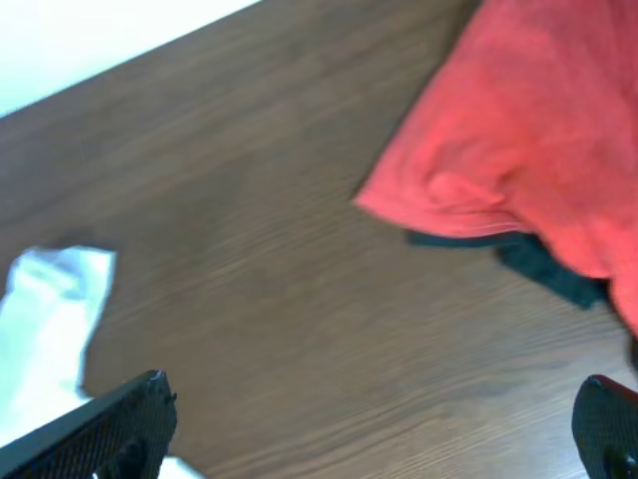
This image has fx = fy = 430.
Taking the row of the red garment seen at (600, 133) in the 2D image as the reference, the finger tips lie below it.
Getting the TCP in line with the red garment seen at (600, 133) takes 18.5 centimeters to the right and 0.3 centimeters up.
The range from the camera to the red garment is 35.4 centimeters.
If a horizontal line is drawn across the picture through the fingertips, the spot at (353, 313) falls above it.
